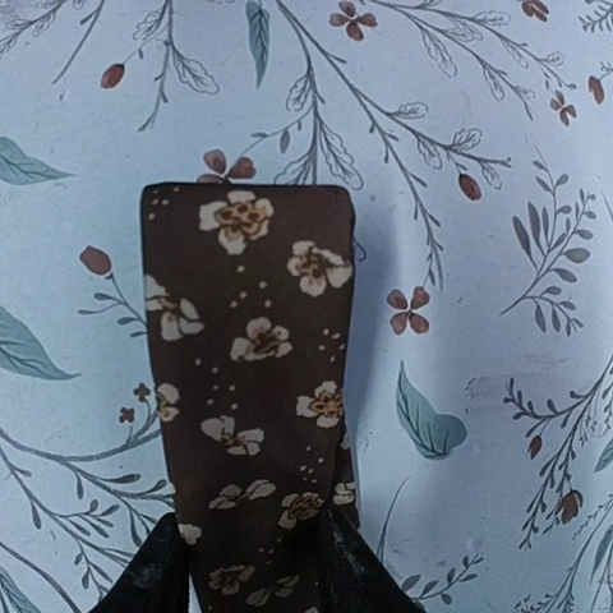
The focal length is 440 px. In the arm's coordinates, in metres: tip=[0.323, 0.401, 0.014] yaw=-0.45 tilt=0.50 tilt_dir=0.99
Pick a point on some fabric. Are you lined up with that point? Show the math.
Fabric: at (249, 267)
Where the gripper would land: (253, 525)
Error right in the picture ≈ -0.002 m
Error up in the picture ≈ 0.057 m
Picture right, in the arm's axes = (cos(yaw), sin(yaw)) = (cos(-0.45), sin(-0.45)) = (0.900, -0.435)
Picture up, in the arm's axes = (-sin(yaw), cos(yaw)) = (0.435, 0.900)
Move = error right × picture right + error up × picture up = -0.002 × (0.900, -0.435) + 0.057 × (0.435, 0.900) = (0.023, 0.052) m
Target = tip + move = (0.323, 0.401) + (0.023, 0.052) = (0.346, 0.453) m
Length of the move = √(0.023² + 0.052²) = 0.057 m
Lined up (within 0.02 m)? 0.057 ≥ 0.02, so no
